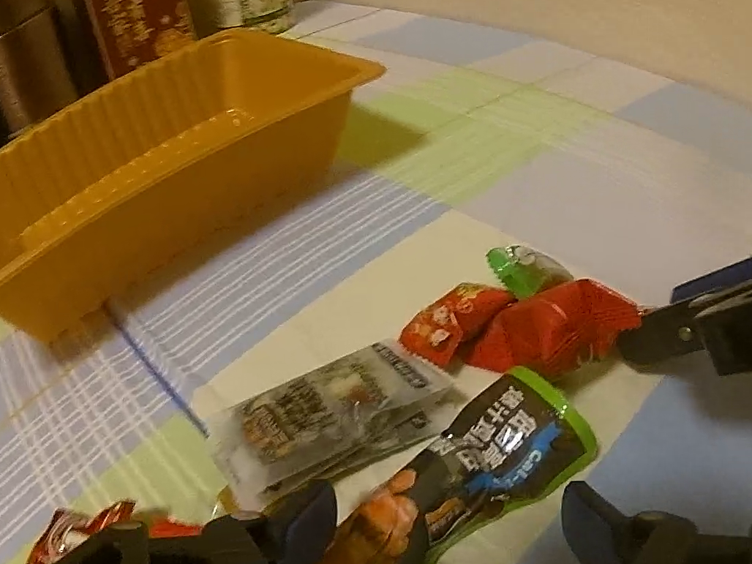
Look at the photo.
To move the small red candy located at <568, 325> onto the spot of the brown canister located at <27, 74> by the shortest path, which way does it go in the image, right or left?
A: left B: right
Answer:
A
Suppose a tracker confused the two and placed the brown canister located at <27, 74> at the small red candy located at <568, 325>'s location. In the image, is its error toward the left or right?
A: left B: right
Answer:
B
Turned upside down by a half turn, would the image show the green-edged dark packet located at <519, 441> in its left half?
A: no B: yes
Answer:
B
